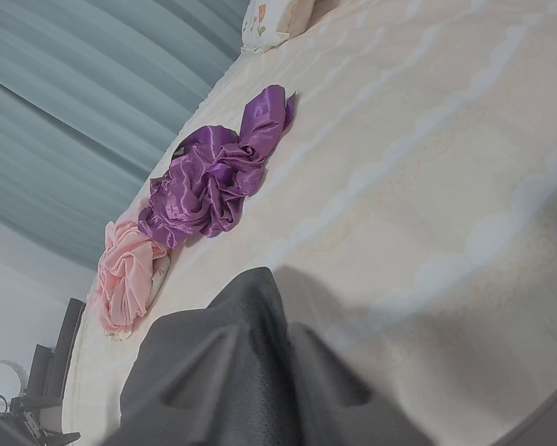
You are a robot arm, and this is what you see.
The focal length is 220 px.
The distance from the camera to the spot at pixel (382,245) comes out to 12 centimetres.
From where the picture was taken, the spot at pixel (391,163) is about 13 centimetres away.
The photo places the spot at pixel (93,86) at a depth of 98 centimetres.
